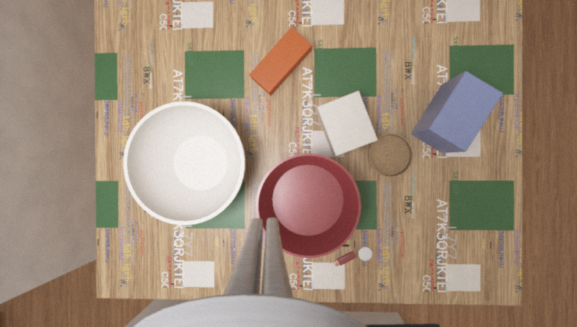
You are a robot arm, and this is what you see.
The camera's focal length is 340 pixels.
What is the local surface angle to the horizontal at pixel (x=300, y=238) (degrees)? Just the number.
78
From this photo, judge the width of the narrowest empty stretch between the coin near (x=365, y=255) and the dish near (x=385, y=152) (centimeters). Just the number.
11
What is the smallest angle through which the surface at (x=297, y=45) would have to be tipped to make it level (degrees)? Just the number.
0
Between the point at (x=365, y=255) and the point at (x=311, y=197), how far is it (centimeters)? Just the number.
12
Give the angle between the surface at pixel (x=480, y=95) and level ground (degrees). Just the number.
0
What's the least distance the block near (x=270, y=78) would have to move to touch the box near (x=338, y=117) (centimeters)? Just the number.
7
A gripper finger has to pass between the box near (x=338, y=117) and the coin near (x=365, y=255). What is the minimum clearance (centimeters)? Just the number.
15
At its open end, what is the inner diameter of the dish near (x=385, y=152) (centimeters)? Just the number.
6
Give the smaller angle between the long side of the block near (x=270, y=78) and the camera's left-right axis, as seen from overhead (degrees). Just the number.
48
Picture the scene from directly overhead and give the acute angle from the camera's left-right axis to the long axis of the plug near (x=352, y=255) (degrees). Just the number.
28
